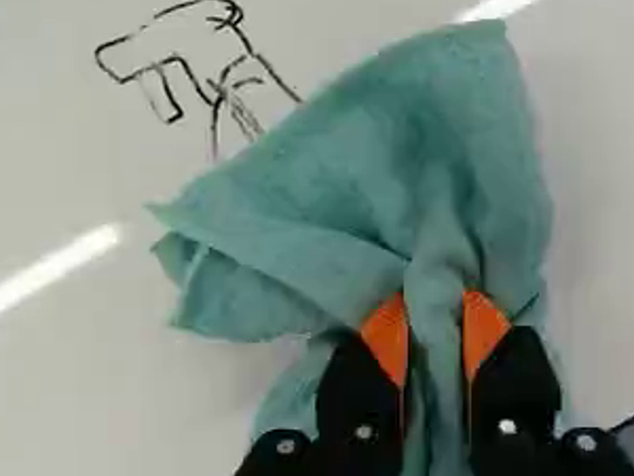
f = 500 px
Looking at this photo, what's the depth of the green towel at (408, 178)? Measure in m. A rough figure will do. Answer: 0.15
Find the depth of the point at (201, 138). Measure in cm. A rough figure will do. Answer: 24
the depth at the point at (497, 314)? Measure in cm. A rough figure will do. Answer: 13
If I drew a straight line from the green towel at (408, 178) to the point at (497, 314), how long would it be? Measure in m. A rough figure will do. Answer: 0.05
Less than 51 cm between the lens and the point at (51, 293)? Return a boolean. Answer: True
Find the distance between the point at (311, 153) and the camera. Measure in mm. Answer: 158
